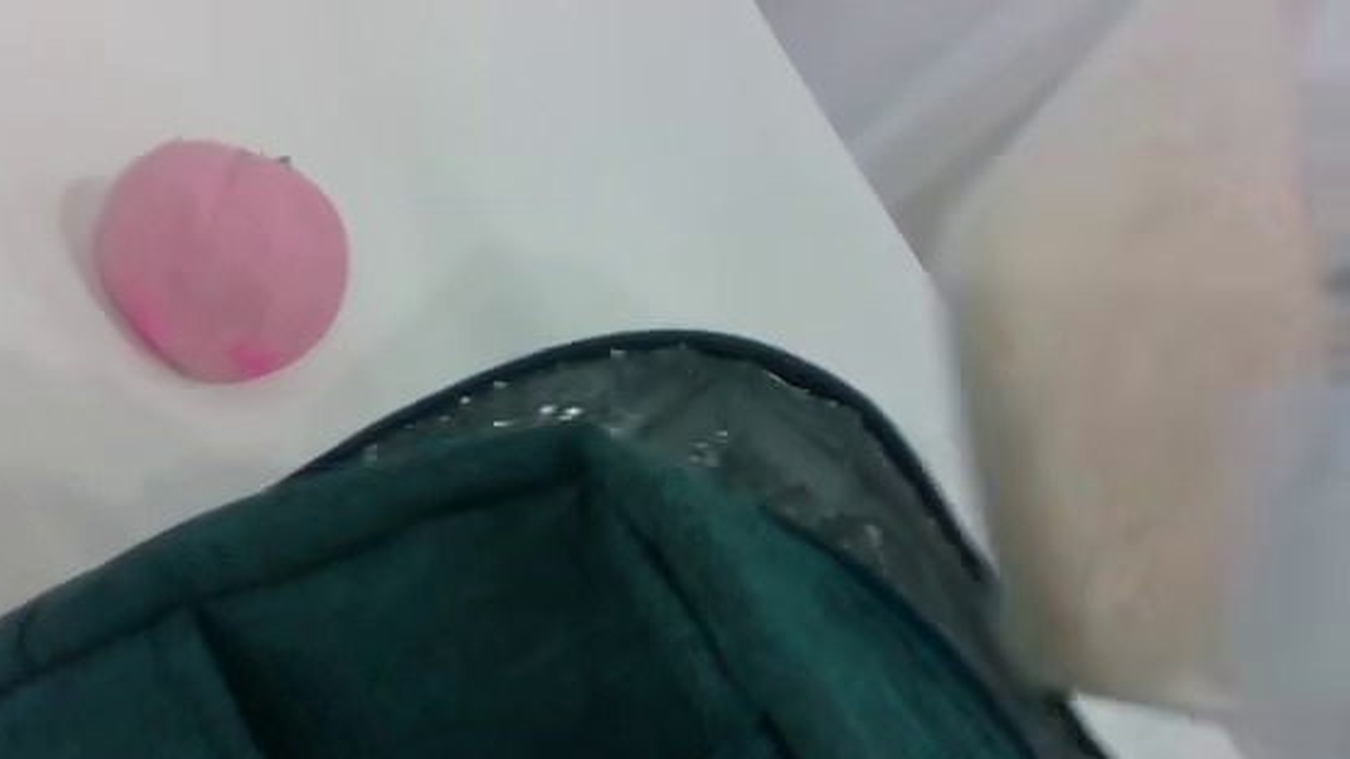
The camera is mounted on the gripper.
How wide is the peach from the gripper's point of view?
About 68 mm across.
